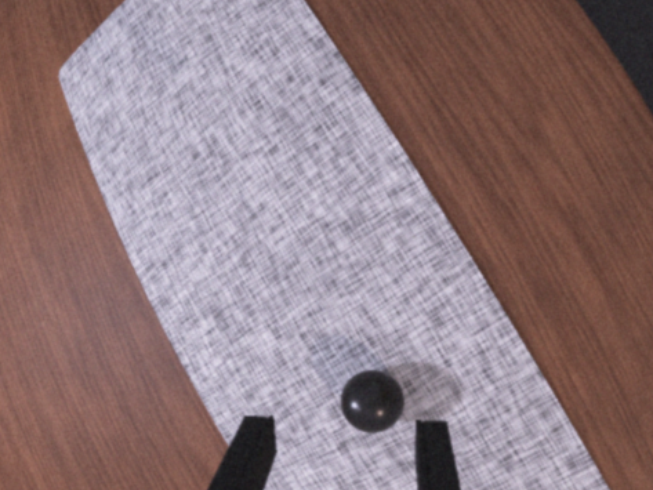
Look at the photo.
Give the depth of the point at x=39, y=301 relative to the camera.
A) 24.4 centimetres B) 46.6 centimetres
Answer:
B
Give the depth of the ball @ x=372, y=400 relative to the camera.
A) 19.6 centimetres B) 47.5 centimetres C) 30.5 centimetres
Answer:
C
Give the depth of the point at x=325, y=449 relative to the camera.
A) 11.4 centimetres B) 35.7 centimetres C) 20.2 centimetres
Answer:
B
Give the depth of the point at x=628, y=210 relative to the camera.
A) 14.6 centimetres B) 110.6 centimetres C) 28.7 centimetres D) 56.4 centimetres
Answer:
C
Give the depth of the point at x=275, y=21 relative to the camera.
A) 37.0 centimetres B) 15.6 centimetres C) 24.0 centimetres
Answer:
A
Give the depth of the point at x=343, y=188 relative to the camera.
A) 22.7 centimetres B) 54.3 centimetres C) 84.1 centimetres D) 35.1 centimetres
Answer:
D
